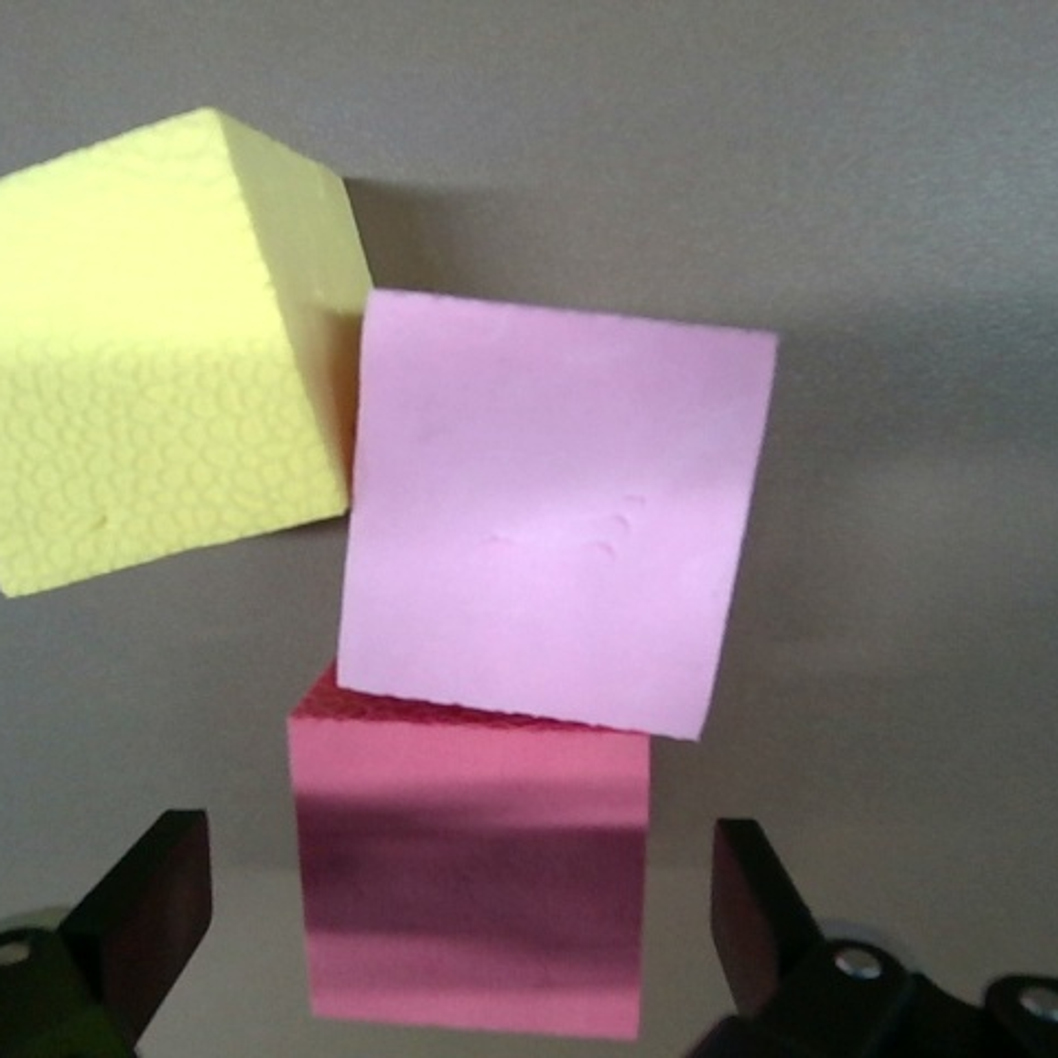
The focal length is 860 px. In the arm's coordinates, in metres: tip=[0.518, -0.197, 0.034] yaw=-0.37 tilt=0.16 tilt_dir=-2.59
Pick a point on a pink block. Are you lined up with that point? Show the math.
Pink block: at (472, 843)
Spot straight below the gripper: (462, 861)
Offset right in the image ≈ 0.005 m
Offset up in the image ≈ 0.016 m
Image right, in the arm's axes = (cos(yaw), sin(yaw)) = (cos(-0.37), sin(-0.37)) = (0.932, -0.362)
Image up, in the arm's axes = (-sin(yaw), cos(yaw)) = (0.362, 0.932)
Move = offset right × image right + offset up × image up = 0.005 × (0.932, -0.362) + 0.016 × (0.362, 0.932) = (0.010, 0.013) m
New position = tip + move = (0.518, -0.197) + (0.010, 0.013) = (0.528, -0.184) m
Length of the move = √(0.010² + 0.013²) = 0.016 m
Lined up (within 0.02 m)? 0.016 < 0.02, so yes
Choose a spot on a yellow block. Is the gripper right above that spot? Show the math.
Yellow block: at (124, 320)
Spot straight below the gripper: (462, 861)
Offset right in the image ≈ -0.043 m
Offset up in the image ≈ 0.101 m
Image right, in the arm's axes = (cos(yaw), sin(yaw)) = (cos(-0.37), sin(-0.37)) = (0.932, -0.362)
Image up, in the arm's axes = (-sin(yaw), cos(yaw)) = (0.362, 0.932)
Move = offset right × image right + offset up × image up = -0.043 × (0.932, -0.362) + 0.101 × (0.362, 0.932) = (-0.004, 0.110) m
New position = tip + move = (0.518, -0.197) + (-0.004, 0.110) = (0.514, -0.087) m
Length of the move = √((-0.004)² + 0.110²) = 0.110 m
Lined up (within 0.02 m)? 0.110 ≥ 0.02, so no
